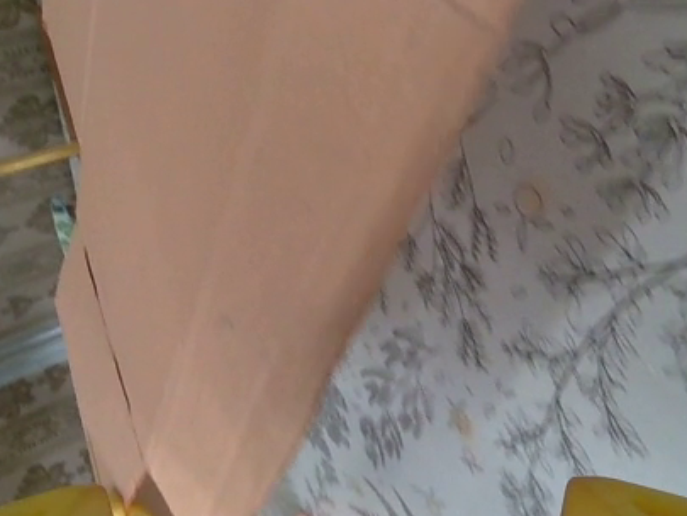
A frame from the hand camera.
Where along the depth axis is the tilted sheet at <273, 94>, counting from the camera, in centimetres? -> 10.3
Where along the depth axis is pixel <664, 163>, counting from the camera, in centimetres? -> 13.1
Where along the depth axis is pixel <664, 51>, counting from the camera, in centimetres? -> 12.3
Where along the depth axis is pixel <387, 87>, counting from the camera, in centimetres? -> 8.2
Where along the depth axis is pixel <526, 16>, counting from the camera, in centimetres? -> 14.5
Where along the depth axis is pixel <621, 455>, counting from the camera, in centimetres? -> 17.1
